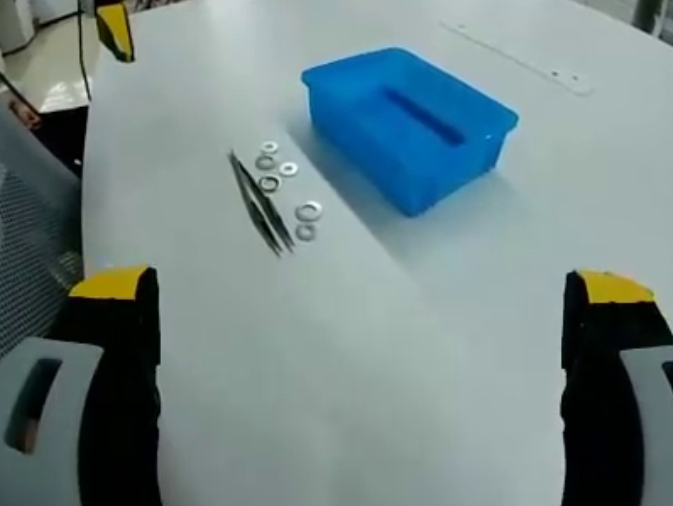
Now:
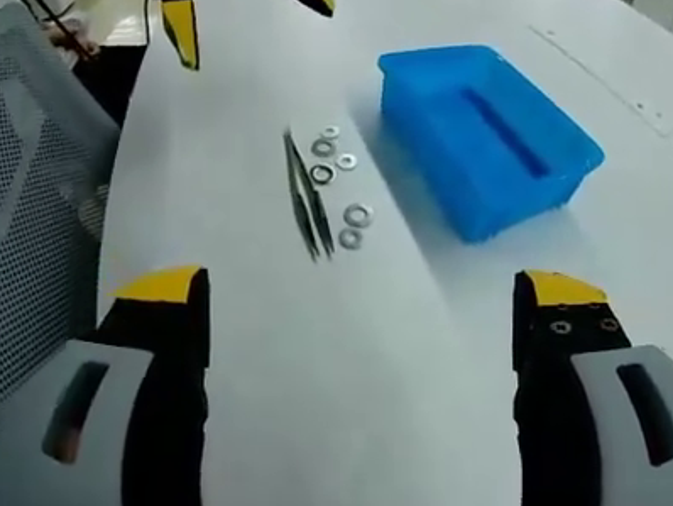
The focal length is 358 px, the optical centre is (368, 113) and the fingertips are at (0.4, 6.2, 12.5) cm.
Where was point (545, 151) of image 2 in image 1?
[461, 124]
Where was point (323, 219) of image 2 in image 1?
[277, 219]
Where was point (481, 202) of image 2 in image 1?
[412, 179]
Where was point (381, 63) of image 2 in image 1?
[304, 78]
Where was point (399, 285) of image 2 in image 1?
[356, 264]
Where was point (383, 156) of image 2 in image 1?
[320, 159]
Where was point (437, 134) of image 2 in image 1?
[365, 131]
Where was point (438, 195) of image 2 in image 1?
[376, 182]
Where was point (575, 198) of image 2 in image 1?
[501, 162]
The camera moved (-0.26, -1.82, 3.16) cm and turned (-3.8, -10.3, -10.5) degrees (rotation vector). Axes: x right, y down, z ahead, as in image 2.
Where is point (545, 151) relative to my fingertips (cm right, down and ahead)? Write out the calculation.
Match in image 1: (461, 124)
Lens distortion: too large to triangulate
Depth by eye: about 27.5 cm
Right of the camera: about 15.0 cm
Down from the camera: about 3.2 cm
Offset = (right, down, depth) - fingertips = (15.0, 3.2, 27.5) - (0.4, 6.2, 12.5) = (14.6, -3.0, 15.0) cm
Would closing now pinch that exact spot? no
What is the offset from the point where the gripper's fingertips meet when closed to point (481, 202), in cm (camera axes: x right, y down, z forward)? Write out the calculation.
Match in image 1: (412, 179)
Lens distortion: too large to triangulate
Depth by eye: about 19.3 cm
Right of the camera: about 6.5 cm
Down from the camera: about 5.0 cm
Offset = (right, down, depth) - fingertips = (6.5, 5.0, 19.3) - (0.4, 6.2, 12.5) = (6.1, -1.2, 6.8) cm
Would closing now pinch that exact spot? no
